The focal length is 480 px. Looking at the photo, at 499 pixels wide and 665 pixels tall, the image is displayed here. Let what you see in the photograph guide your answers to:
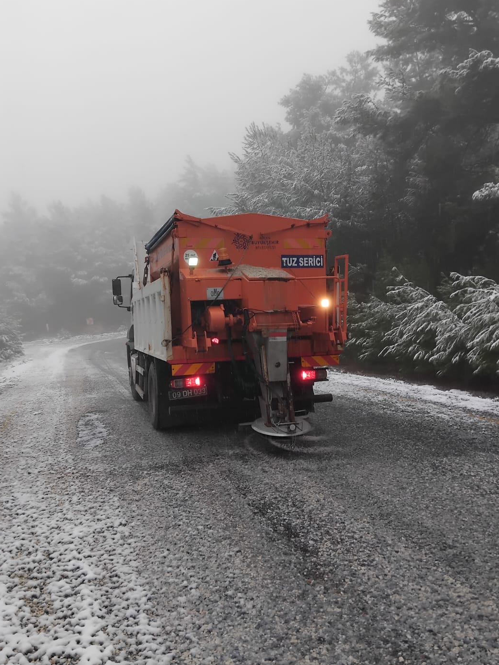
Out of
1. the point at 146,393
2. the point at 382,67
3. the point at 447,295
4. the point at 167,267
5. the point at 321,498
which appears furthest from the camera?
the point at 382,67

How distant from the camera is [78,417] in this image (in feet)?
27.4

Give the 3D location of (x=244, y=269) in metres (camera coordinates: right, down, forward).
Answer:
(-0.06, -0.82, 6.22)

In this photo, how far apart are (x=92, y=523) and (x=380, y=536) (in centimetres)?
228

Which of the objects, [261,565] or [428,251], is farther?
[428,251]

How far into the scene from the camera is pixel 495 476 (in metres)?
4.48

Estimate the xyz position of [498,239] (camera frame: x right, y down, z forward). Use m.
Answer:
(7.22, -2.71, 14.03)

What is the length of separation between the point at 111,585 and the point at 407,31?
19942mm

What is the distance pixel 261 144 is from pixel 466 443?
22.8 m

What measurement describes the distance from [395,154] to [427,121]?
4.77 feet

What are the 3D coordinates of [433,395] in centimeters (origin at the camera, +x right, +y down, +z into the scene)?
(326, 111, 856)

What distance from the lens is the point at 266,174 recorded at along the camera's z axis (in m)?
23.0

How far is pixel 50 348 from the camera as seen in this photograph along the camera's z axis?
1266 inches

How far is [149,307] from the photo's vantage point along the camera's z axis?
7244 mm

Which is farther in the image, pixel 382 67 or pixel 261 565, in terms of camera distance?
pixel 382 67

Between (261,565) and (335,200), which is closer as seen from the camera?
(261,565)

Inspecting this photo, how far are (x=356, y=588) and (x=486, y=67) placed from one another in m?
14.7

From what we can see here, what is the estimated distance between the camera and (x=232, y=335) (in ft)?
19.7

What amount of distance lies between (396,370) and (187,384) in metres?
7.15

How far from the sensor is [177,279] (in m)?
6.15

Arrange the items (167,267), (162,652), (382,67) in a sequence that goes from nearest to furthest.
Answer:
(162,652) → (167,267) → (382,67)

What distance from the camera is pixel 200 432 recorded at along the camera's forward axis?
6.77 meters

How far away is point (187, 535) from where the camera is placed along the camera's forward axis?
144 inches
